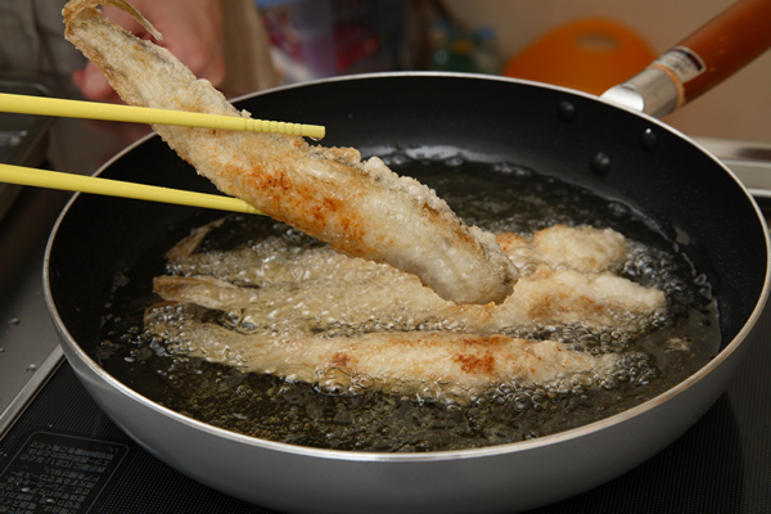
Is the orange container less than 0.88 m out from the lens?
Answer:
yes
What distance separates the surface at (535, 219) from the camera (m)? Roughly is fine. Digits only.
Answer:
0.40
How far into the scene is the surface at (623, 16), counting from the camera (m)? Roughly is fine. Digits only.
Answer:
0.70
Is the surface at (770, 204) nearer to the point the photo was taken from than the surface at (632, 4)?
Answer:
yes
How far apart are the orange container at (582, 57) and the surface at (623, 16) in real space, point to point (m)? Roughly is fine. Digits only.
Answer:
0.05
